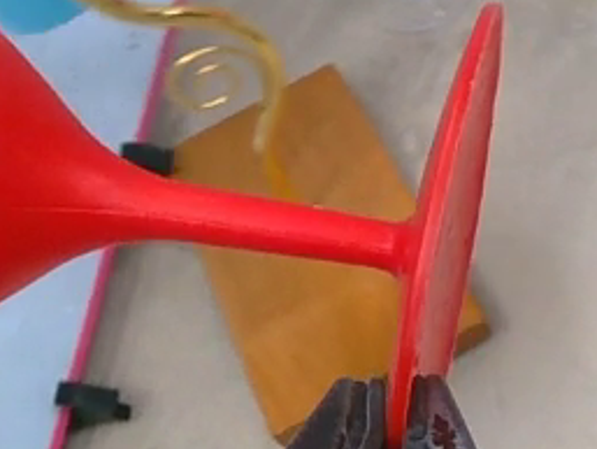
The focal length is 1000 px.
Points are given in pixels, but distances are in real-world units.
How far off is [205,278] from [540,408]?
8.39 inches

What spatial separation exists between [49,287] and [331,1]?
26.8cm

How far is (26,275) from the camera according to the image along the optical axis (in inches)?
6.17

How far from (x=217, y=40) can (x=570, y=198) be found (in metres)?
0.28

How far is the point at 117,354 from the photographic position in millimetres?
581

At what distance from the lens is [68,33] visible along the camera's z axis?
0.63m

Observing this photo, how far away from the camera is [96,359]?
584 millimetres

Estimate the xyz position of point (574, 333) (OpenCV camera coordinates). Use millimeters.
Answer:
(139, 55, 486)

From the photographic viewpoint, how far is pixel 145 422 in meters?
0.55

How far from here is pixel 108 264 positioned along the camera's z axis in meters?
0.59

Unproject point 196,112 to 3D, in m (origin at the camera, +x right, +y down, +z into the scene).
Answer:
(-0.063, -0.071, 0.660)

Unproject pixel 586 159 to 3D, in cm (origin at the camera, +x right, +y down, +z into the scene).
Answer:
(16.0, -3.6, 53.9)

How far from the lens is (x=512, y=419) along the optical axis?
0.47 meters

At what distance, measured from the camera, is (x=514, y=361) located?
0.49 meters

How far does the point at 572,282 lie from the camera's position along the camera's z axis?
1.645ft

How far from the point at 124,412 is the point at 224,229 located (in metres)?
0.42
